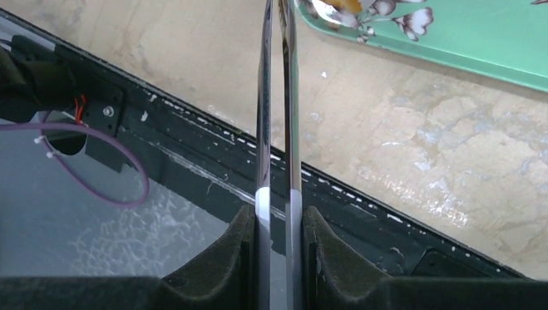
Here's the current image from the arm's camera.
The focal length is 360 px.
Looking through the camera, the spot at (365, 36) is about 14 in away.
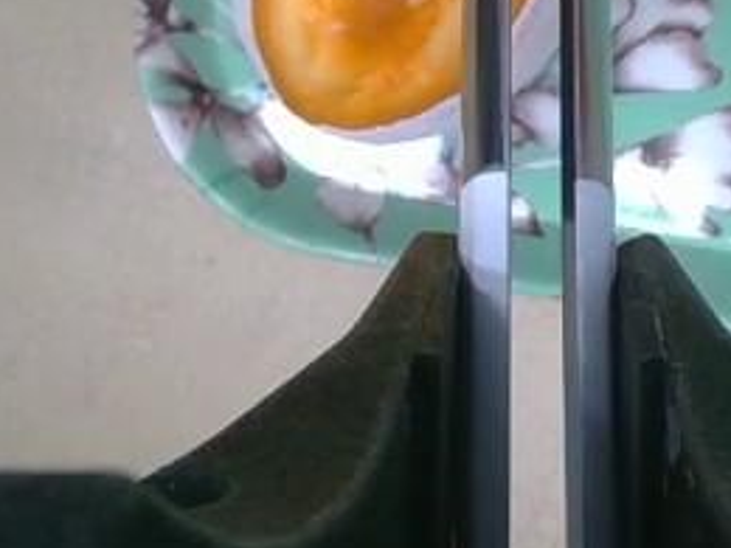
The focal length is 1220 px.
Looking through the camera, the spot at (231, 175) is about 11 in away.
